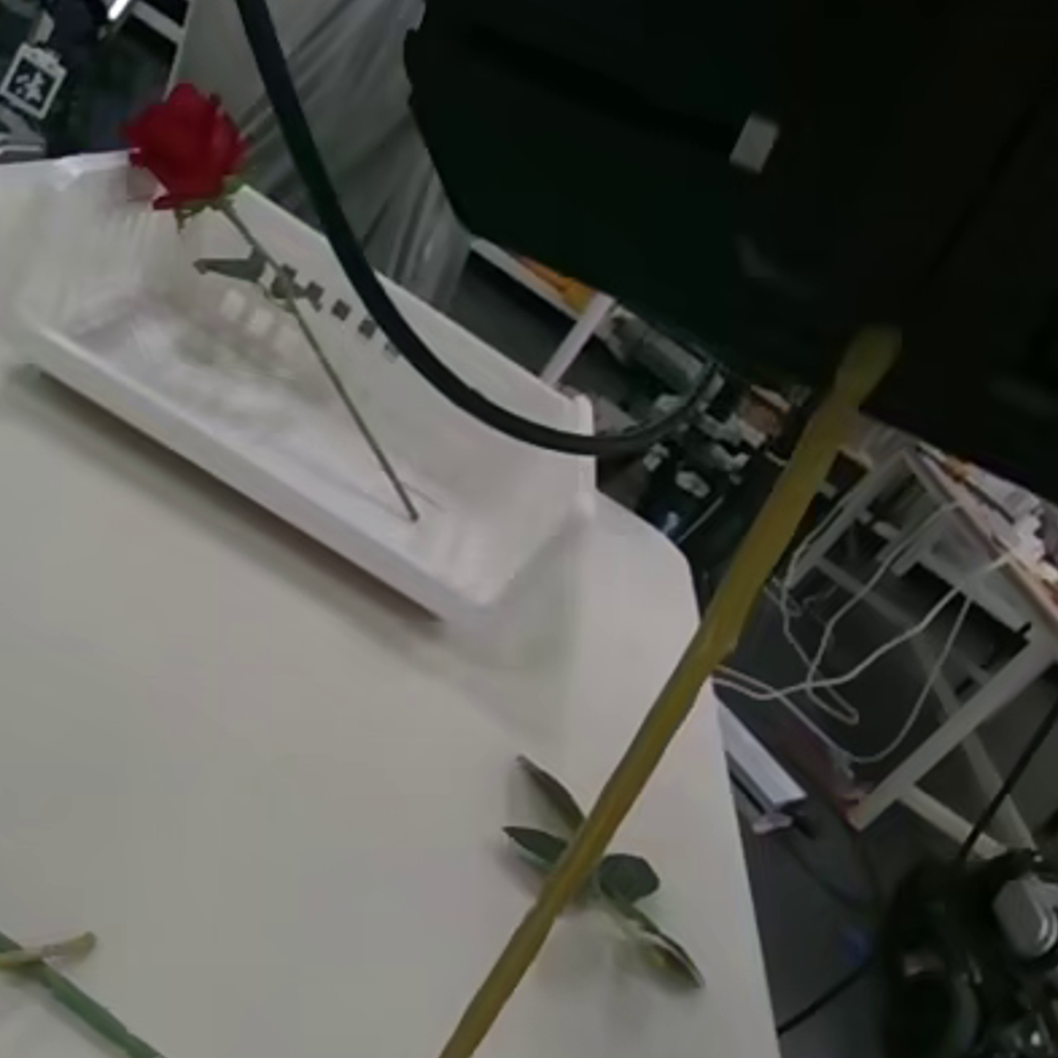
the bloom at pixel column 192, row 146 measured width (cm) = 6
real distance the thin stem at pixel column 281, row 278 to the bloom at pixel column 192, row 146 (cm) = 17
